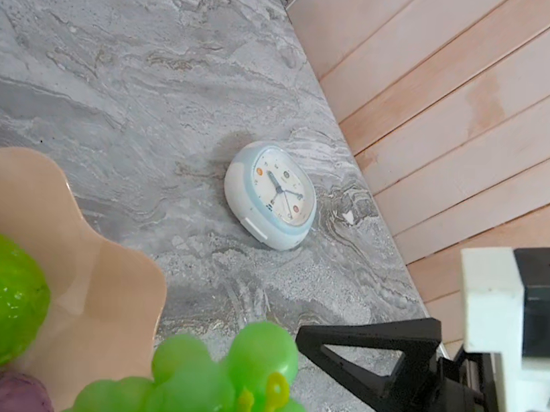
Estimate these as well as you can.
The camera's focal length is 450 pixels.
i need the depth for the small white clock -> 17.4 inches
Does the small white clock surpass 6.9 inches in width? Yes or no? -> No
